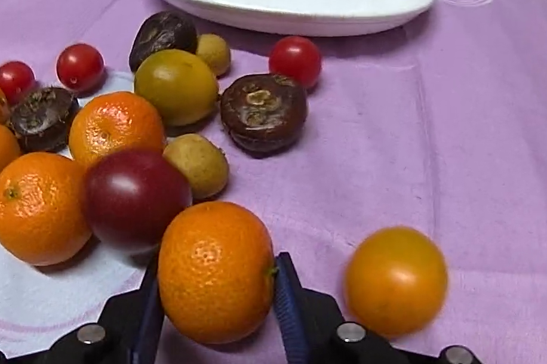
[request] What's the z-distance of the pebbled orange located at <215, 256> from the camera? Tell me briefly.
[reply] 0.097 m from the camera.
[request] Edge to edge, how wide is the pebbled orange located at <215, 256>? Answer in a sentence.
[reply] I'd estimate 0.033 m.
